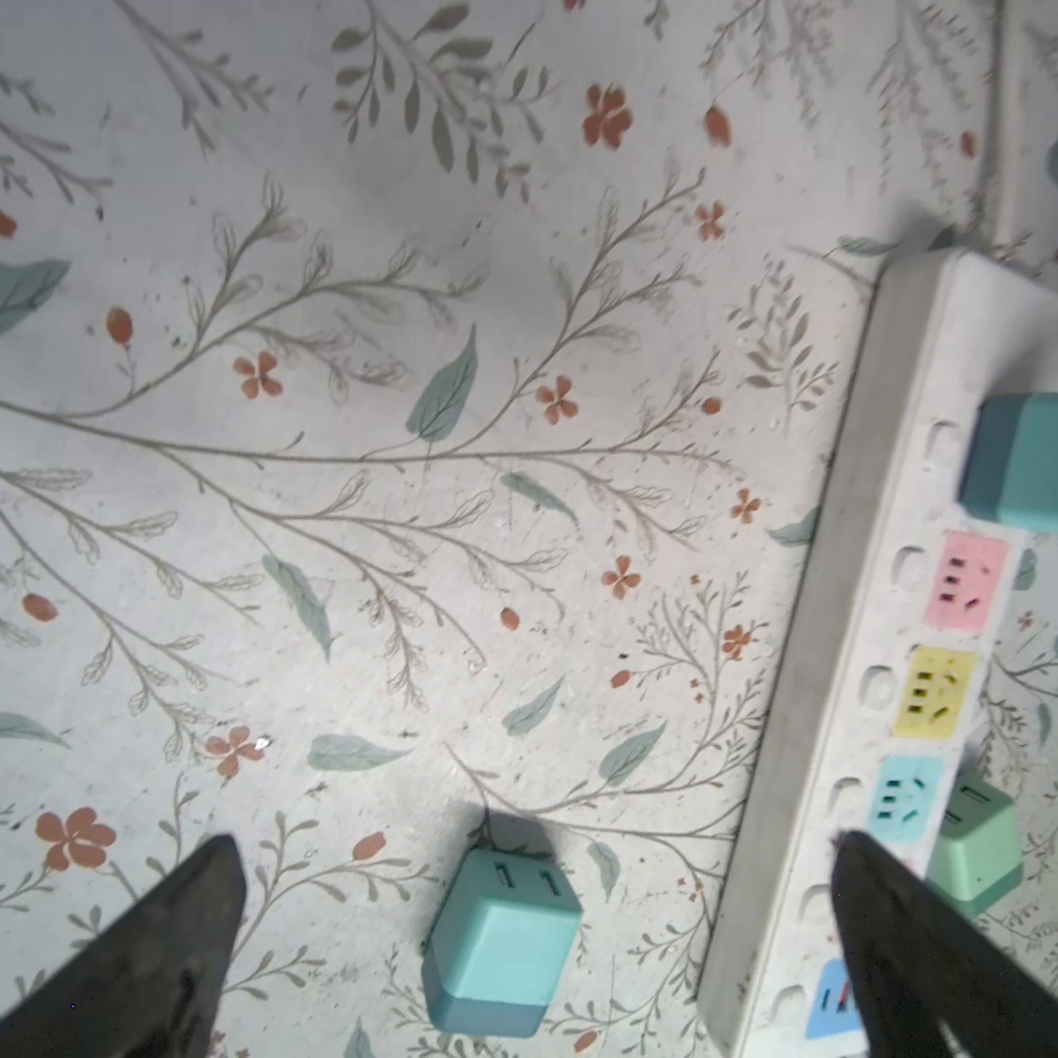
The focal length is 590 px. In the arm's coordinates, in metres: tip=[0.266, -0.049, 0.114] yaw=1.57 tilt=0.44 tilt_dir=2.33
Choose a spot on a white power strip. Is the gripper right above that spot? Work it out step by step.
White power strip: pixel (972, 332)
Going straight down, the gripper lands at: (425, 642)
Offset right in the picture ~ 0.182 m
Offset up in the picture ~ 0.094 m
Picture right, in the arm's axes = (cos(yaw), sin(yaw)) = (cos(1.57), sin(1.57)) = (0.001, 1.000)
Picture up, in the arm's axes = (-sin(yaw), cos(yaw)) = (-1.000, 0.001)
Move = offset right * picture right + offset up * picture up = 0.182 * (0.001, 1.000) + 0.094 * (-1.000, 0.001) = (-0.094, 0.182) m
New position = tip + move = (0.266, -0.049) + (-0.094, 0.182) = (0.172, 0.133) m
Length of the move = sqrt((-0.094)**2 + 0.182**2) = 0.205 m
Lined up (within 0.02 m)? 0.205 >= 0.02, so no
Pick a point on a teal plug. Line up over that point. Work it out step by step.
Teal plug: pixel (509, 920)
Going straight down, the gripper lands at: (425, 642)
Offset right in the picture ~ 0.021 m
Offset up in the picture ~ -0.082 m
Picture right, in the arm's axes = (cos(yaw), sin(yaw)) = (cos(1.57), sin(1.57)) = (0.001, 1.000)
Picture up, in the arm's axes = (-sin(yaw), cos(yaw)) = (-1.000, 0.001)
Move = offset right * picture right + offset up * picture up = 0.021 * (0.001, 1.000) + (-0.082) * (-1.000, 0.001) = (0.082, 0.021) m
New position = tip + move = (0.266, -0.049) + (0.082, 0.021) = (0.348, -0.028) m
Length of the move = sqrt(0.082**2 + 0.021**2) = 0.085 m
Lined up already (within 0.02 m)? 0.085 >= 0.02, so no
